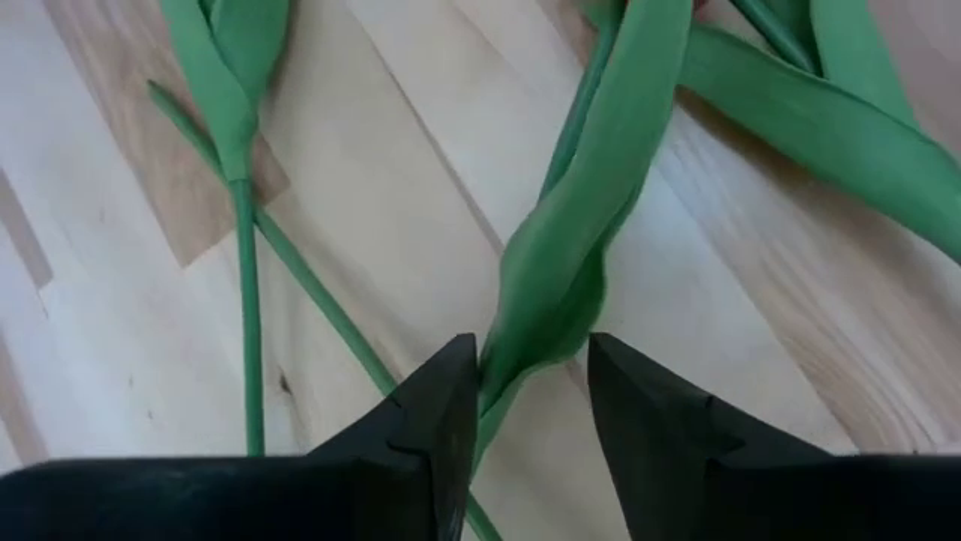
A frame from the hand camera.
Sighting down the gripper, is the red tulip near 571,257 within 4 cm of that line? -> Yes.
